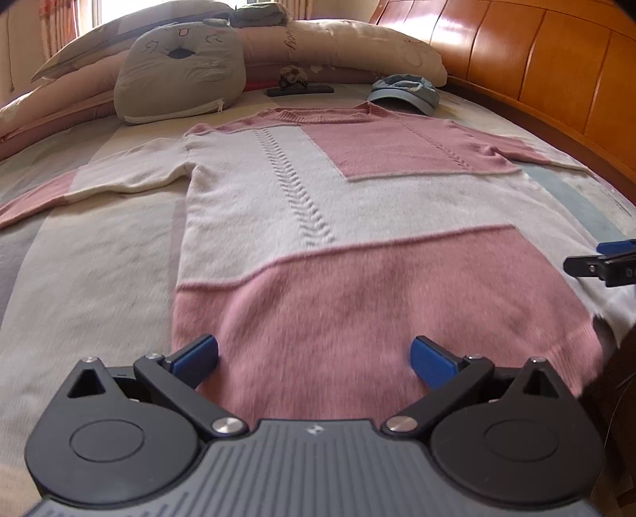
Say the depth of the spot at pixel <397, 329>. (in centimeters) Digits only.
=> 15.9
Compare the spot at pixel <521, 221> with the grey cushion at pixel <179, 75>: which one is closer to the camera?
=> spot at pixel <521, 221>
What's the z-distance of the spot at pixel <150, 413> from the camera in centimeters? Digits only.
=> 5.8
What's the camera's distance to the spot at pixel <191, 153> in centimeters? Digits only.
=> 33.1
